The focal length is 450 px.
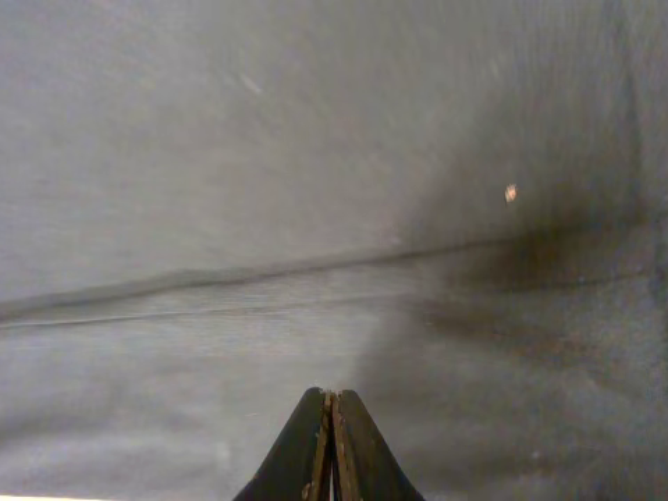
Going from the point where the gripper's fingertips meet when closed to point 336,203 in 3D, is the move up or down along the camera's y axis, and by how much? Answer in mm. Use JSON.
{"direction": "up", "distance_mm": 50}

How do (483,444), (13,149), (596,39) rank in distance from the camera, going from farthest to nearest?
1. (13,149)
2. (483,444)
3. (596,39)

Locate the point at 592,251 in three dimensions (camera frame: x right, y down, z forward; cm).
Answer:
(7.4, 0.0, 12.9)

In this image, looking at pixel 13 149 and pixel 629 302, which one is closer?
pixel 629 302

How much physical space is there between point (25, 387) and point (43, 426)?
19 millimetres

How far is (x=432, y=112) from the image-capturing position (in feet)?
0.444

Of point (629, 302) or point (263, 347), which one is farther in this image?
point (263, 347)

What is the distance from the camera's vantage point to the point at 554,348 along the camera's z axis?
136mm

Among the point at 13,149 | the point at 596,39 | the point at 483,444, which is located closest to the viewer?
the point at 596,39

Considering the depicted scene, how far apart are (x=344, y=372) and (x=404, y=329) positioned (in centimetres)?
2.6

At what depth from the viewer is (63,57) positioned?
16.9cm

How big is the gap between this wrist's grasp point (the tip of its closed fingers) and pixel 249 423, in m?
0.085

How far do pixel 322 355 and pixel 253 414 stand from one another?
37 mm

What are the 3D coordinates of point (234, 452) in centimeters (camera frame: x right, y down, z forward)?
(-3.8, 7.8, 17.3)

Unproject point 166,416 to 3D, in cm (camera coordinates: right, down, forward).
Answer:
(-6.7, 6.6, 17.9)

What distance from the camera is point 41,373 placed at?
0.195 metres

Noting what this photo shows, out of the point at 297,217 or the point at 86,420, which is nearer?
the point at 297,217

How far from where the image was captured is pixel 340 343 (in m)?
0.154

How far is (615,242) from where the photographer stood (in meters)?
0.127

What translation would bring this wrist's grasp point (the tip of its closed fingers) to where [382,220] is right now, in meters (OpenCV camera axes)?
(0.016, -0.044, 0.049)

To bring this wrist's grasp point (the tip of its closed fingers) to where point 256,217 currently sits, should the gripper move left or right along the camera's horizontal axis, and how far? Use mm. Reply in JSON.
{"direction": "left", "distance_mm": 26}

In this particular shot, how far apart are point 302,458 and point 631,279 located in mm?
111

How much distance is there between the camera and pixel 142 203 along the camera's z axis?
16.8 cm

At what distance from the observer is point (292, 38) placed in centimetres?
14.4

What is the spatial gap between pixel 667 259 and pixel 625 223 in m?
0.015

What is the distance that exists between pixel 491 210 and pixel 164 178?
0.114 meters

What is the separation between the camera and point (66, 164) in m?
0.176
